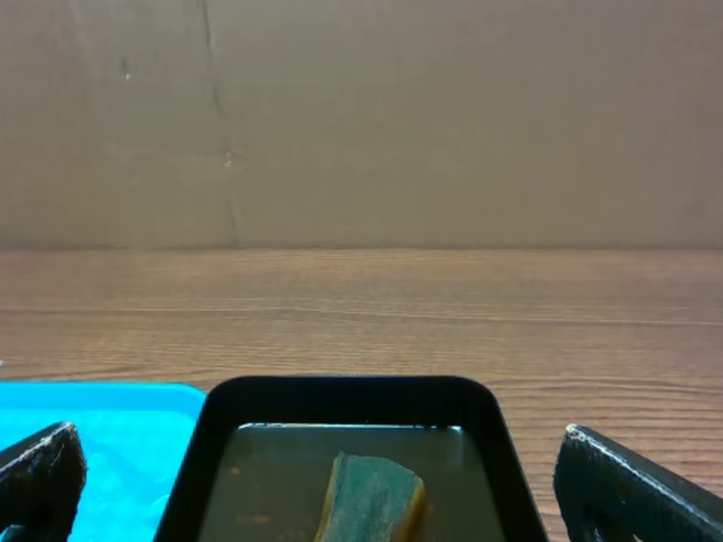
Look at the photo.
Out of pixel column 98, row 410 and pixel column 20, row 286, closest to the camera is pixel column 98, row 410.
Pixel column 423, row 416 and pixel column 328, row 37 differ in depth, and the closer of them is pixel column 423, row 416.
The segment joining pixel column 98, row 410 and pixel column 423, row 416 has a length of 24.4 centimeters.
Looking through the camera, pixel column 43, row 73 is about 52.7 centimeters away.
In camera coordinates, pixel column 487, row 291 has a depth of 53.1 centimeters.
